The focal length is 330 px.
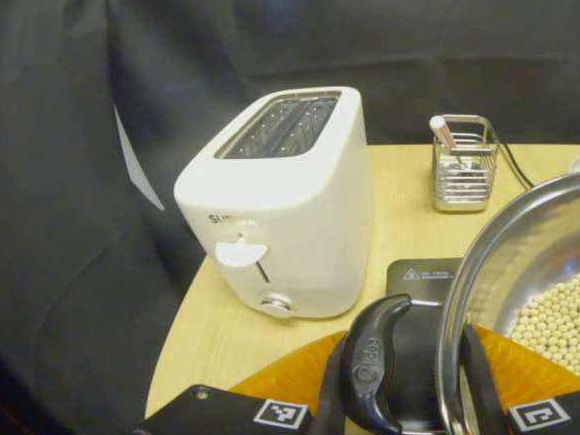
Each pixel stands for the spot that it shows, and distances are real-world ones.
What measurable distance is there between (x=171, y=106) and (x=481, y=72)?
608mm

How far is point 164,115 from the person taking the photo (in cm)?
61.6

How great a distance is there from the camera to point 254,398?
86 mm

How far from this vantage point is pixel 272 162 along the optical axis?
21.6 cm

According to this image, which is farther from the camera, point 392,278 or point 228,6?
point 228,6

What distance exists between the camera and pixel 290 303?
0.271 m

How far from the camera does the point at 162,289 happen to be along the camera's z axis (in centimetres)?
59.5

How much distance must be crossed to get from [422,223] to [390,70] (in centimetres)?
31.0

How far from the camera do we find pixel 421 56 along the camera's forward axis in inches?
17.23

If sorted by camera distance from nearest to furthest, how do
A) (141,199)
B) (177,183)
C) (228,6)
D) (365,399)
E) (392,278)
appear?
(365,399) < (177,183) < (392,278) < (228,6) < (141,199)

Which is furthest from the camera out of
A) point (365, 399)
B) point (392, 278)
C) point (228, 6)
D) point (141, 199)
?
point (141, 199)

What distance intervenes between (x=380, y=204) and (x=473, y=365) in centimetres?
35.8

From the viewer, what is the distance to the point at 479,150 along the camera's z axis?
0.319m

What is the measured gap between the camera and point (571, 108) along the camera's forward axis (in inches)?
16.42

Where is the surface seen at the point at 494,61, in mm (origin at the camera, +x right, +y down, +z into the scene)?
(333, -309, 404)

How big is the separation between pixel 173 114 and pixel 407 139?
48.7 cm

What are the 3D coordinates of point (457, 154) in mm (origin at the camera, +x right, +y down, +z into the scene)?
(198, -85, 337)

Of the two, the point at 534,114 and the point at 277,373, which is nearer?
the point at 277,373

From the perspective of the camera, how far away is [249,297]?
0.287 meters

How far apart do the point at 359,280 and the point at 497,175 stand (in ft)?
1.045

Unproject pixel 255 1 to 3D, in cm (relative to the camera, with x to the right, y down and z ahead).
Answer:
(-10.0, -39.6, 43.1)

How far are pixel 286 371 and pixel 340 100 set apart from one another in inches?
11.36
